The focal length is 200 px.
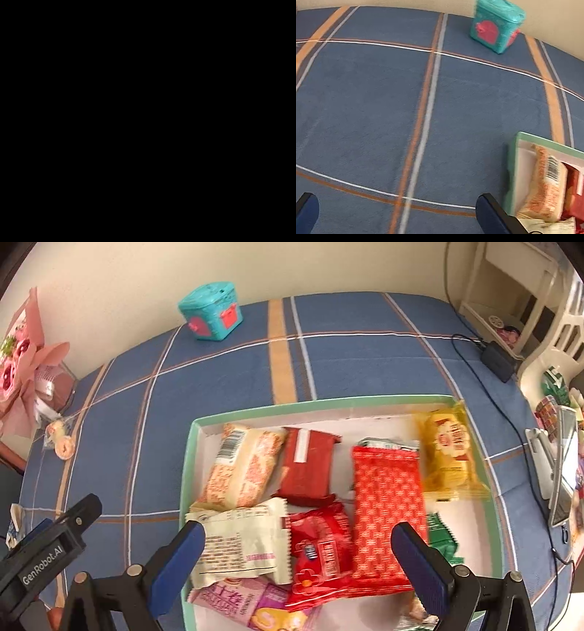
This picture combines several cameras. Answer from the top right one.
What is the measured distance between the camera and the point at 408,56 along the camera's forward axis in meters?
0.300

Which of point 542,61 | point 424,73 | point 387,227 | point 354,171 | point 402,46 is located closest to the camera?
point 387,227

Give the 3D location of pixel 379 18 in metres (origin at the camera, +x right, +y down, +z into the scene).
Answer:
(-0.112, -0.204, 0.361)

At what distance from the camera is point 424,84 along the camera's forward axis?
275 mm

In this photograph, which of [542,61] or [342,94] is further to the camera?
[542,61]

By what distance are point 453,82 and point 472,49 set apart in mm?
98

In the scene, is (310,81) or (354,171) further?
(310,81)

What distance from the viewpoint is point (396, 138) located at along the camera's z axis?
225mm

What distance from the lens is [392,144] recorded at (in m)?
0.221

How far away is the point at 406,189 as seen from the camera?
197mm

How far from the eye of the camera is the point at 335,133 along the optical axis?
0.705 ft

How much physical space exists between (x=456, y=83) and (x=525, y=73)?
0.143 m

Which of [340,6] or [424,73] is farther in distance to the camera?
[340,6]

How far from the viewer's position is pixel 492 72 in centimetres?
31.4

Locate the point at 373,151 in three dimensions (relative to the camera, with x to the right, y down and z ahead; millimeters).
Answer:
(-74, 39, 212)

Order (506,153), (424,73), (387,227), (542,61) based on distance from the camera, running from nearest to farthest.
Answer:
(387,227), (506,153), (424,73), (542,61)

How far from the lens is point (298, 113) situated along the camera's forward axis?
0.220 meters

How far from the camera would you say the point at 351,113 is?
23.3 cm

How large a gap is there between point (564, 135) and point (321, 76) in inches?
15.16

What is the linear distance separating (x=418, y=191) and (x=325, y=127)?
0.450ft

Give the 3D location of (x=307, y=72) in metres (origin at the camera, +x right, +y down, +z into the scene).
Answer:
(-0.203, -0.078, 0.260)

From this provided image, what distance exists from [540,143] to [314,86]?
0.318m

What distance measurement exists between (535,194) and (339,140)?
23.3 centimetres
